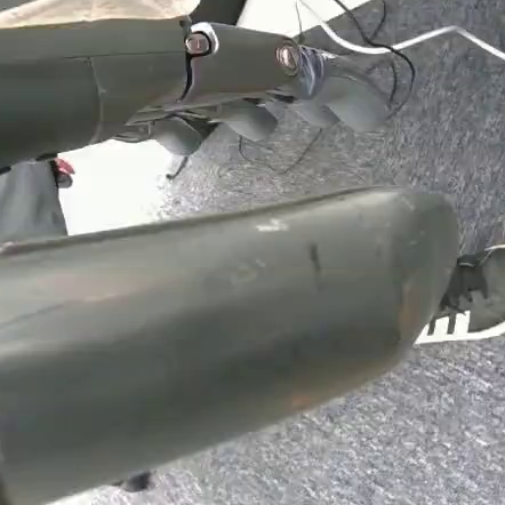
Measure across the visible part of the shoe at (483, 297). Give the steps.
Real size ≈ 9.4 cm
Opposite edges: (476, 254), (491, 336)
Size in the image = √((491 - 476)² + (336 - 254)²) = 83 px
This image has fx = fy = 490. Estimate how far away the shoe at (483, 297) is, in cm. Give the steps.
Distance = focal length · real size / size in the image = 490 · 9.4 / 83 = 55.5 cm
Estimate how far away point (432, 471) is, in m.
0.571
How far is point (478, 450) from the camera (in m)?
0.540
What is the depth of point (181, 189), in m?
1.231
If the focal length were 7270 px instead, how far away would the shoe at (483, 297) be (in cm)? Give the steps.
Distance = focal length · real size / size in the image = 7270 · 9.4 / 83 = 823.3 cm
